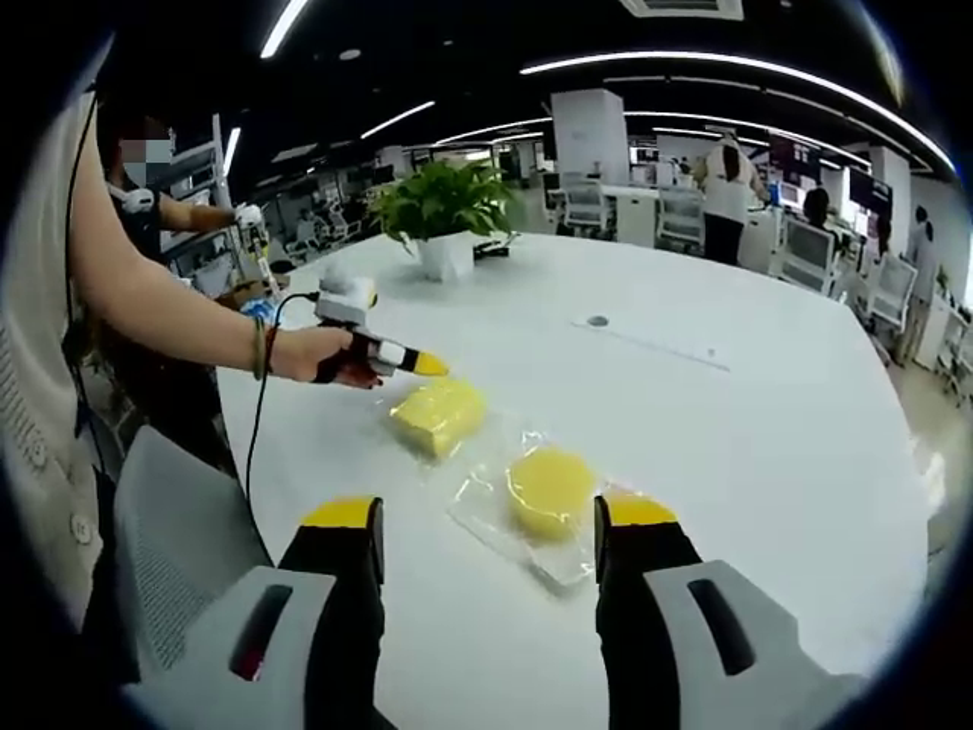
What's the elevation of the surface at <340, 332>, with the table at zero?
It's 0.132 meters up.
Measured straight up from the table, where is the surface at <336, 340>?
It's 0.127 meters up.
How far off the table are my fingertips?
The drop is 0.156 meters.
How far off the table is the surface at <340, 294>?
Its height is 0.168 meters.
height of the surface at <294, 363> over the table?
It's 0.123 meters up.
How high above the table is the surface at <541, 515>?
Its height is 0.033 meters.
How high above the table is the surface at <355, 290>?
Its height is 0.165 meters.
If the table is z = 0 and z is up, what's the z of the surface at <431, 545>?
Its height is 0.000 meters.
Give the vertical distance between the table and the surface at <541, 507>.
Its height is 0.036 meters.
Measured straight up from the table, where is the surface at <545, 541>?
Its height is 0.000 meters.
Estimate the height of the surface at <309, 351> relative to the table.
Its height is 0.128 meters.
